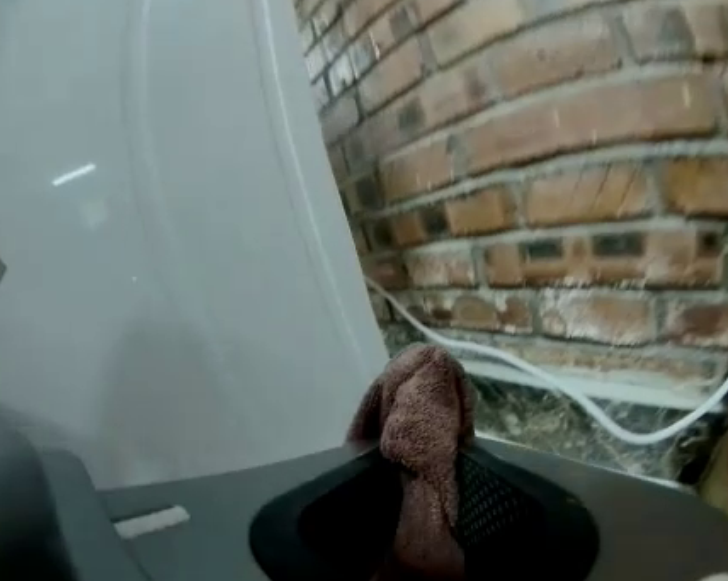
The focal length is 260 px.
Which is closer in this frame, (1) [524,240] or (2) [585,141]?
(2) [585,141]

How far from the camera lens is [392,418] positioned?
8.4 centimetres

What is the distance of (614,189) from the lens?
140 millimetres

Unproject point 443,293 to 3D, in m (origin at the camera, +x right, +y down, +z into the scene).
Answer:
(0.104, 0.003, 0.330)

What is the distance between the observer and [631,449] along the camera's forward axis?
152 mm

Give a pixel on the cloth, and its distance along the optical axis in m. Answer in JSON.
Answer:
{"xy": [426, 391], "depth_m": 0.087}

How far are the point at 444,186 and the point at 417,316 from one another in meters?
0.198

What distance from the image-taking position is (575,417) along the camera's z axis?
0.205m

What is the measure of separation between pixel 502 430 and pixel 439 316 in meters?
0.193

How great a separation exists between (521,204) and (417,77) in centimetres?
18.9

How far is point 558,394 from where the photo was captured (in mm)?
217

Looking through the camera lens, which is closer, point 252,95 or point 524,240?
point 252,95

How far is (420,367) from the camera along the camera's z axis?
9.4 cm

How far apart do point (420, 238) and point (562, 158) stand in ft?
0.626

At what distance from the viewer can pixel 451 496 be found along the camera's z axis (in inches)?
2.89

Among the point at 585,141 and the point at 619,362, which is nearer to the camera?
the point at 585,141

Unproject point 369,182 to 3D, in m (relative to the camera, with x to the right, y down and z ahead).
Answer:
(0.005, -0.157, 0.366)

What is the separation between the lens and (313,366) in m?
0.181
